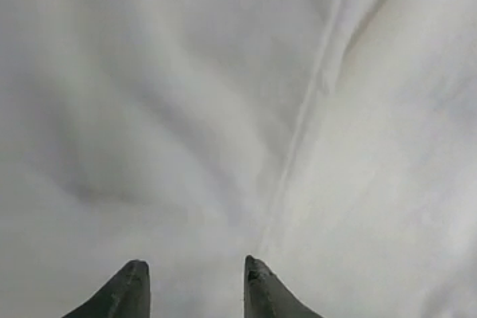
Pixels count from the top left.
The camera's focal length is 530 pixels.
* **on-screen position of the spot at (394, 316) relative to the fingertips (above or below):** below
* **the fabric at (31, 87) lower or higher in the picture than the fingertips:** higher
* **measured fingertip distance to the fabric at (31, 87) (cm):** 6.8
